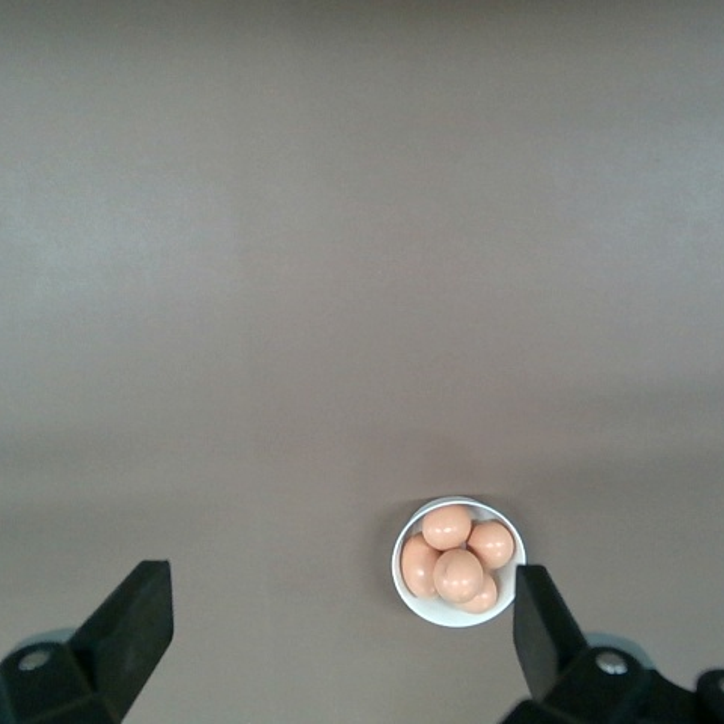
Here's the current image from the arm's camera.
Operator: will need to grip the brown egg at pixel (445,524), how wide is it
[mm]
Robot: Maybe 41 mm.
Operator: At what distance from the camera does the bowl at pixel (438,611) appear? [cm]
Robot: Somewhere near 52.4 cm.
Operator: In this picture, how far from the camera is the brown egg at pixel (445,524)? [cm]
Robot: That's 50.5 cm.
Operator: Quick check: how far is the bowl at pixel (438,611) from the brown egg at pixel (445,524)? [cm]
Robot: 8.7 cm
